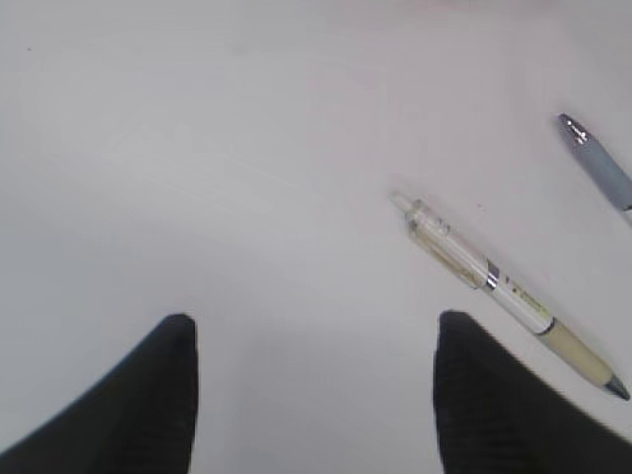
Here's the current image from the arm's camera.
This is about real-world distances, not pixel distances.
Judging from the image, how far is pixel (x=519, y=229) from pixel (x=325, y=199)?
~10cm
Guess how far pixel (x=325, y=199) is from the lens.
~29cm
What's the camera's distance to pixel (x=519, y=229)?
~30cm
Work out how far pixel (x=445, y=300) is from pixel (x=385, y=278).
~3cm
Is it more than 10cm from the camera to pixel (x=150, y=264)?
yes
